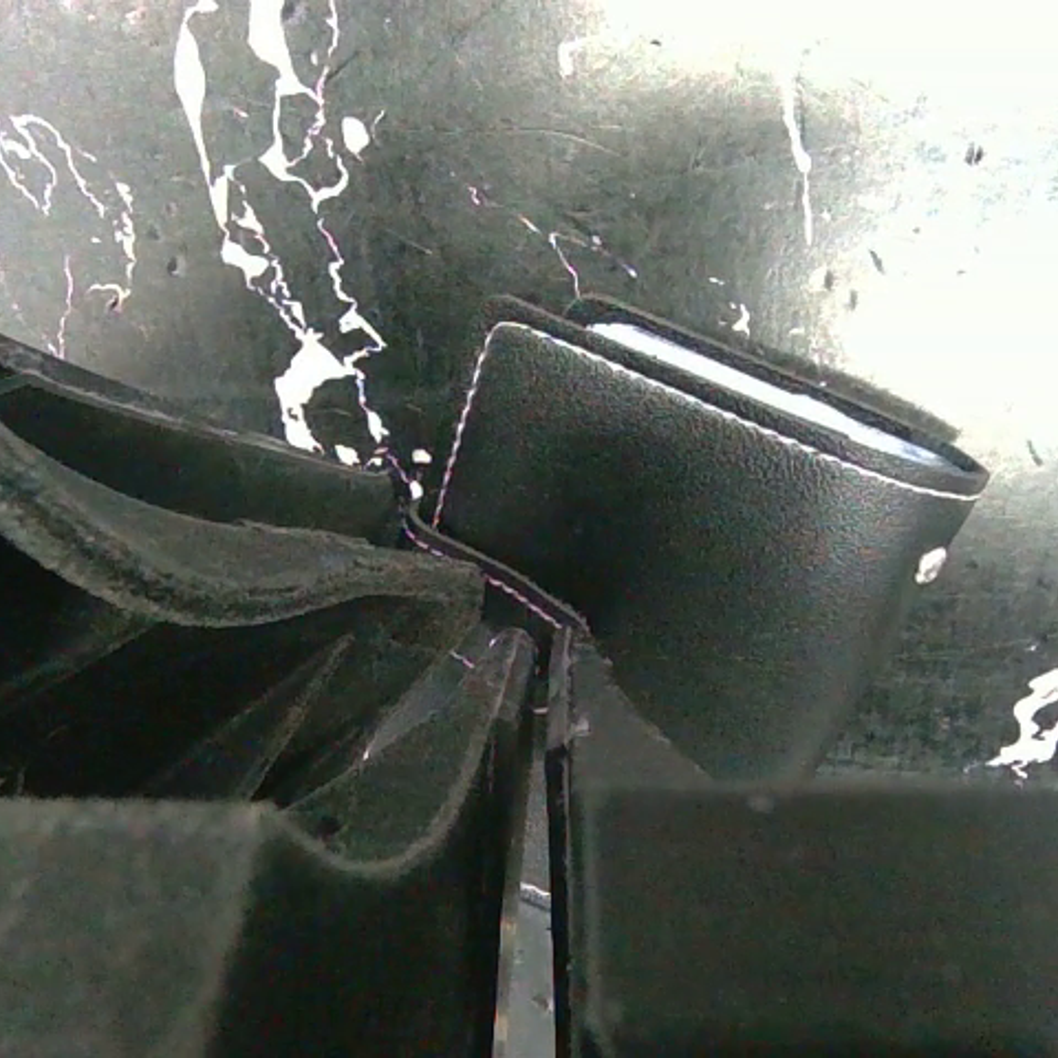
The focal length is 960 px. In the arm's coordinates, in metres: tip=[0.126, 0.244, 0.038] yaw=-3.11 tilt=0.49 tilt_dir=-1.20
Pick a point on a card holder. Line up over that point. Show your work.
Card holder: at (713, 501)
Where the gripper would land: (548, 625)
Error right in the picture ≈ 0.026 m
Error up in the picture ≈ 0.023 m
Picture right, in the arm's axes = (cos(yaw), sin(yaw)) = (cos(-3.11), sin(-3.11)) = (-1.000, -0.032)
Picture up, in the arm's axes = (-sin(yaw), cos(yaw)) = (0.032, -1.000)
Move = error right * picture right + error up * picture up = 0.026 * (-1.000, -0.032) + 0.023 * (0.032, -1.000) = (-0.025, -0.024) m
Target = tip + move = (0.126, 0.244) + (-0.025, -0.024) = (0.101, 0.220) m
Distance to move = sqrt((-0.025)^2 + (-0.024)^2) = 0.035 m
Lined up to begin with (within 0.02 m)? 0.035 >= 0.02, so no
